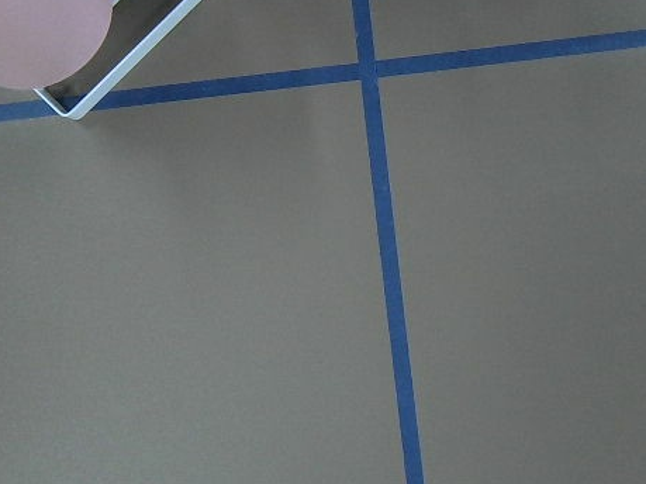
how far away is the point at (x=268, y=16) from the camera in this shot The point at (x=268, y=16) has a depth from the camera of 14.9 inches.
Out of the point at (x=559, y=346) and the point at (x=68, y=30), which is closer in? In this photo, of the point at (x=559, y=346) and the point at (x=68, y=30), the one closer to the camera is the point at (x=68, y=30).
How far is the point at (x=20, y=182) from where the picture was taken? In this image, the depth of the point at (x=20, y=182) is roughly 15.5 inches.
Report the depth value at the point at (x=307, y=11). The point at (x=307, y=11) lies at roughly 14.8 inches from the camera.
Please give distance of the point at (x=559, y=346) from the point at (x=283, y=265). In the real scene, the point at (x=559, y=346) and the point at (x=283, y=265) are separated by 6.6 inches, point to point.
How far off is the point at (x=283, y=265) from whoever took this picture? In camera coordinates, the point at (x=283, y=265) has a depth of 15.1 inches.
Distance of the point at (x=20, y=182) relative to the point at (x=307, y=11)? A straight line from the point at (x=307, y=11) to the point at (x=20, y=182) would be 7.7 inches long.
From the camera, how far is the point at (x=100, y=300)? Seen from the camera, the point at (x=100, y=300) lies at a depth of 15.5 inches.
